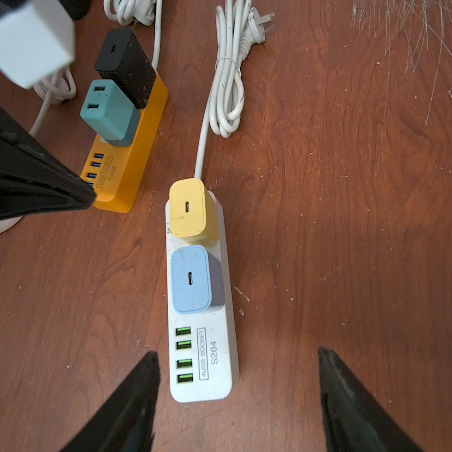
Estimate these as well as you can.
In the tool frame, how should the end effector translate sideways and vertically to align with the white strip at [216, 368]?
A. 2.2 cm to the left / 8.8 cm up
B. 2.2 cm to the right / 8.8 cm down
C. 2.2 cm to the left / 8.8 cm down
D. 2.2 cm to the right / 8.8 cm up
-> C
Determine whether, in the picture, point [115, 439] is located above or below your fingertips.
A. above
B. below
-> B
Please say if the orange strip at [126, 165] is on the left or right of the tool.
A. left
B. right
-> A
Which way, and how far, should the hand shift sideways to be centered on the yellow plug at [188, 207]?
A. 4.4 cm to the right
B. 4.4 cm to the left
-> B
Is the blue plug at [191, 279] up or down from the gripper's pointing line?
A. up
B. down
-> B
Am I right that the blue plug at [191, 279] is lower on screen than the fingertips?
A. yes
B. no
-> B
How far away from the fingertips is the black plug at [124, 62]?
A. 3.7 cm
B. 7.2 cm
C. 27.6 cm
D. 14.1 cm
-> C
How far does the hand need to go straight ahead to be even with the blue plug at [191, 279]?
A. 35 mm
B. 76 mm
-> B
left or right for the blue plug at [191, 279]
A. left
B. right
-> A
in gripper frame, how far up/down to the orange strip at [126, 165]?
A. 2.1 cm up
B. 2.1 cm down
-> A
